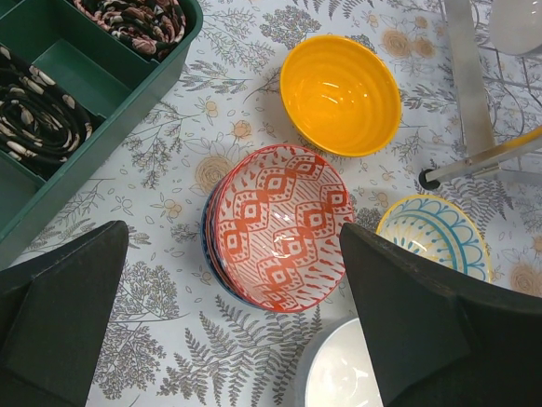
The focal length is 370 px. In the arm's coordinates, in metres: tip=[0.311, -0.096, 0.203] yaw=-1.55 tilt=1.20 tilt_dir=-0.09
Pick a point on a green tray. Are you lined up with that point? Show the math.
Green tray: at (0, 204)
Spot straight below the gripper: (178, 268)
Gap right in the picture ≈ -0.147 m
Gap up in the picture ≈ 0.046 m
Picture right, in the arm's axes = (cos(yaw), sin(yaw)) = (cos(-1.55), sin(-1.55)) = (0.021, -1.000)
Picture up, in the arm's axes = (-sin(yaw), cos(yaw)) = (1.000, 0.021)
Move = gap right × picture right + gap up × picture up = -0.147 × (0.021, -1.000) + 0.046 × (1.000, 0.021) = (0.043, 0.148) m
Goal = tip + move = (0.311, -0.096) + (0.043, 0.148) = (0.354, 0.052) m
Distance to move = √(0.043² + 0.148²) = 0.154 m
Lined up (within 0.02 m)? 0.154 ≥ 0.02, so no
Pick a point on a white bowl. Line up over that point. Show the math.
White bowl: at (516, 18)
Spot straight below the gripper: (178, 268)
Gap right in the picture ≈ 0.308 m
Gap up in the picture ≈ 0.243 m
Picture right, in the arm's axes = (cos(yaw), sin(yaw)) = (cos(-1.55), sin(-1.55)) = (0.021, -1.000)
Picture up, in the arm's axes = (-sin(yaw), cos(yaw)) = (1.000, 0.021)
Move = gap right × picture right + gap up × picture up = 0.308 × (0.021, -1.000) + 0.243 × (1.000, 0.021) = (0.249, -0.303) m
Goal = tip + move = (0.311, -0.096) + (0.249, -0.303) = (0.560, -0.399) m
Distance to move = √(0.249² + (-0.303)²) = 0.392 m
Already lined up (within 0.02 m)? 0.392 ≥ 0.02, so no
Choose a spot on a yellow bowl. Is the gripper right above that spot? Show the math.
Yellow bowl: at (340, 92)
Spot straight below the gripper: (178, 268)
Gap right in the picture ≈ 0.155 m
Gap up in the picture ≈ 0.182 m
Picture right, in the arm's axes = (cos(yaw), sin(yaw)) = (cos(-1.55), sin(-1.55)) = (0.021, -1.000)
Picture up, in the arm's axes = (-sin(yaw), cos(yaw)) = (1.000, 0.021)
Move = gap right × picture right + gap up × picture up = 0.155 × (0.021, -1.000) + 0.182 × (1.000, 0.021) = (0.185, -0.151) m
Goal = tip + move = (0.311, -0.096) + (0.185, -0.151) = (0.496, -0.247) m
Distance to move = √(0.185² + (-0.151)²) = 0.239 m
Lined up (within 0.02 m)? 0.239 ≥ 0.02, so no
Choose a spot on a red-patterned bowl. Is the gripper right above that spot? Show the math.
Red-patterned bowl: at (284, 204)
Spot straight below the gripper: (178, 268)
Gap right in the picture ≈ 0.080 m
Gap up in the picture ≈ 0.050 m
Picture right, in the arm's axes = (cos(yaw), sin(yaw)) = (cos(-1.55), sin(-1.55)) = (0.021, -1.000)
Picture up, in the arm's axes = (-sin(yaw), cos(yaw)) = (1.000, 0.021)
Move = gap right × picture right + gap up × picture up = 0.080 × (0.021, -1.000) + 0.050 × (1.000, 0.021) = (0.052, -0.079) m
Goal = tip + move = (0.311, -0.096) + (0.052, -0.079) = (0.363, -0.175) m
Distance to move = √(0.052² + (-0.079)²) = 0.095 m
Lined up (within 0.02 m)? 0.095 ≥ 0.02, so no
